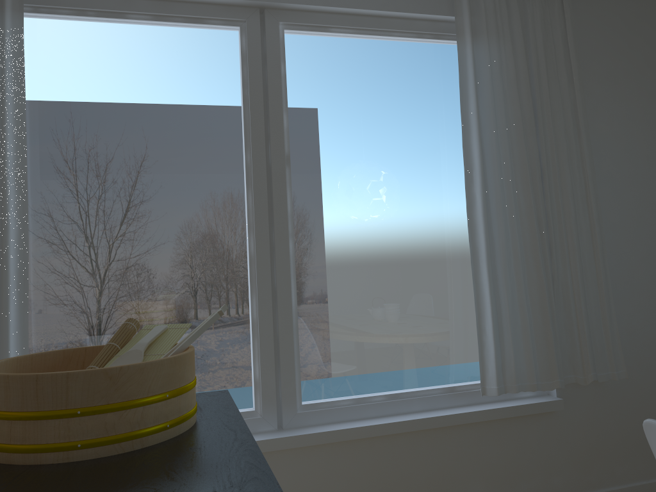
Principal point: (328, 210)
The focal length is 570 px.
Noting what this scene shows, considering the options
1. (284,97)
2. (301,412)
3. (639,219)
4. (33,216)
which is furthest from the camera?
(639,219)

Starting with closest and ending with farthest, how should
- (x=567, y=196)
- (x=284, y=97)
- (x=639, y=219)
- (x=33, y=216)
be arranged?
(x=33, y=216)
(x=284, y=97)
(x=567, y=196)
(x=639, y=219)

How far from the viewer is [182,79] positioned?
2553mm

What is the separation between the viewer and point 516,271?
268cm

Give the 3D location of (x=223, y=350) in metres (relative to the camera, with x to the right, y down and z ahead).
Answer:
(-0.46, 0.61, 2.47)

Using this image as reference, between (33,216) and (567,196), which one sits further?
(567,196)

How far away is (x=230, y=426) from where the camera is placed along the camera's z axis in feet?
3.40

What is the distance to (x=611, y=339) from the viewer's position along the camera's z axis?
9.18 feet

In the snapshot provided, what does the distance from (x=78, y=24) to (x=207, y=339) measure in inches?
58.1

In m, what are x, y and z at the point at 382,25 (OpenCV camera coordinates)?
(0.27, -0.92, 2.82)

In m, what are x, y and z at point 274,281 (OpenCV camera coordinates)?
(-0.24, 0.32, 2.58)

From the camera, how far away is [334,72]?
2.76m

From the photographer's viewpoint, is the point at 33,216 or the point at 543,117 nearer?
the point at 33,216

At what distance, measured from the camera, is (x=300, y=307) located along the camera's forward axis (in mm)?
2578

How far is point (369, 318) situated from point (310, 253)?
1.37 ft

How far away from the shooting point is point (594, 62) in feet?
10.1

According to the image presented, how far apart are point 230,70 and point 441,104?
1.07 m

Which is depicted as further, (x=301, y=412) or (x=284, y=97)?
(x=284, y=97)

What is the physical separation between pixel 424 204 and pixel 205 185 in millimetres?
1065

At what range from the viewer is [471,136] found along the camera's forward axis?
109 inches

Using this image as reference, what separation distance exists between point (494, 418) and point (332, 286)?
3.17ft

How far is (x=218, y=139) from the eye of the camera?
101 inches

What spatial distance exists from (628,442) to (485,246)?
127 cm
